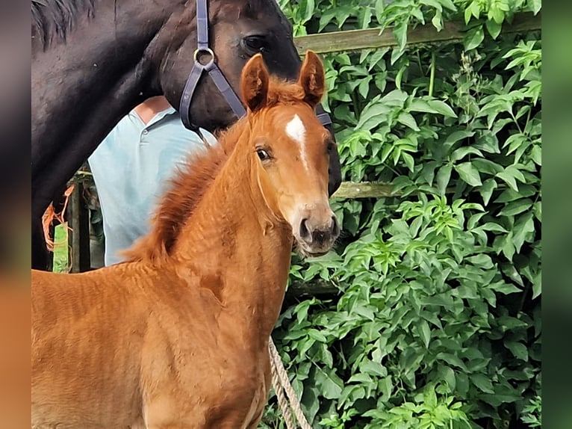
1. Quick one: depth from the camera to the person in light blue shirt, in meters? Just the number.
3.01
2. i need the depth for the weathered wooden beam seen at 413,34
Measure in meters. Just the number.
3.25
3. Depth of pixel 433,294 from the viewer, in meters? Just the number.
3.20
